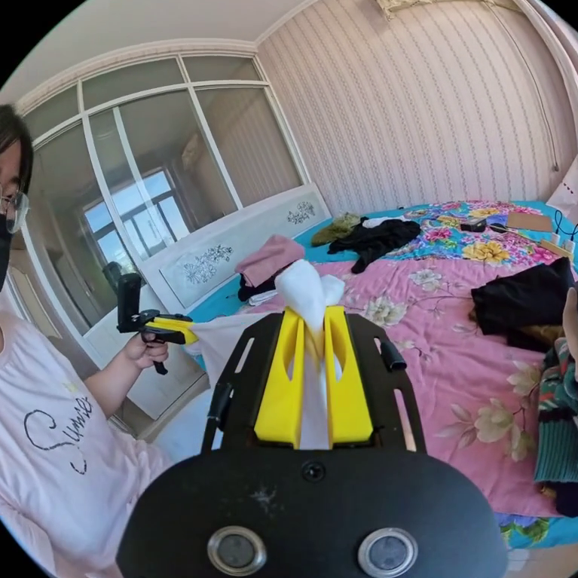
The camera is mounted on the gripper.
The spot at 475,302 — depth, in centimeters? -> Around 40.0 cm.
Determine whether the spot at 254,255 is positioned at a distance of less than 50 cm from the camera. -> no
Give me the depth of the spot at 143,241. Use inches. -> Depth: 48.5 in.
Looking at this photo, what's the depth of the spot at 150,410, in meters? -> About 1.197 m.
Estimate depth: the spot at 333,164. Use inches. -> The camera is 67.5 in from the spot at 333,164.
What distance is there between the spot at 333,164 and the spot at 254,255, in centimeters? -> Straight line: 134.3 cm.
